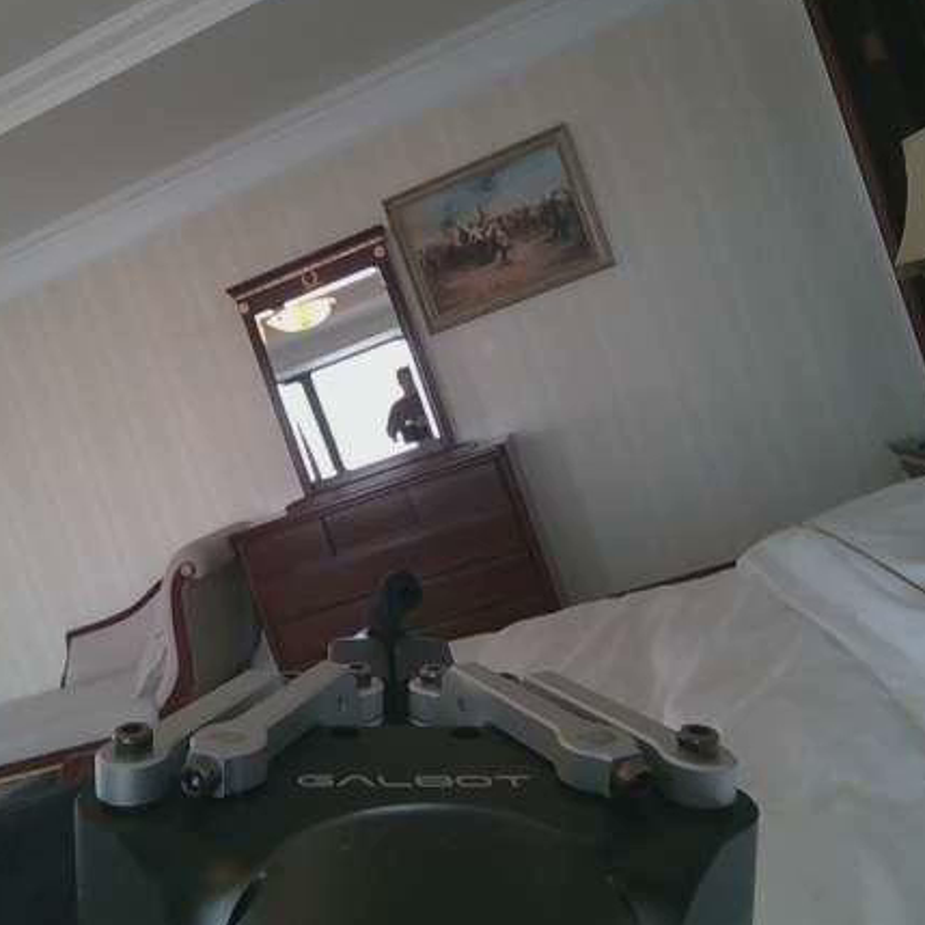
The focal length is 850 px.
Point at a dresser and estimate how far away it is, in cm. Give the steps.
Position in the image: (447, 518)
Edge pixels: (258, 609), (528, 520)
Apparent span = sqrt((528 - 258)**2 + (609 - 520)**2) = 284 px
Actual span ~ 112.8 cm
Distance from the camera = focal length * actual span / apparent span = 850 * 112.8 / 284 = 337.6 cm
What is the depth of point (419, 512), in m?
3.215
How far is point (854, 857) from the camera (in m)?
0.682
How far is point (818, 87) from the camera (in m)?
3.186
